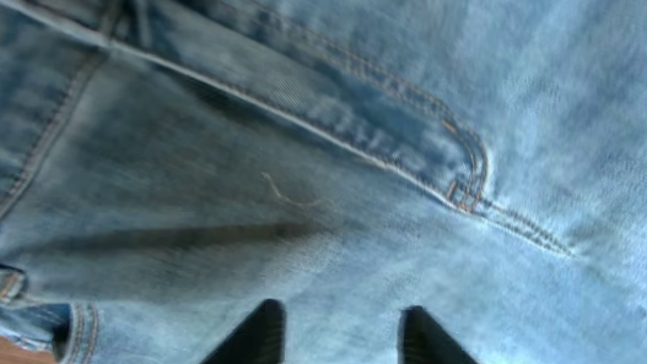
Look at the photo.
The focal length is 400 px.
Say the depth of pixel 634,22. [millimeters] Digits only.
145
Give me the range from the camera to the fly at 467,168. [millimeters] Digits only.
168
How long would a straight line from pixel 27,27 to the fly at 467,168 be? [millimeters] Digits only.
172
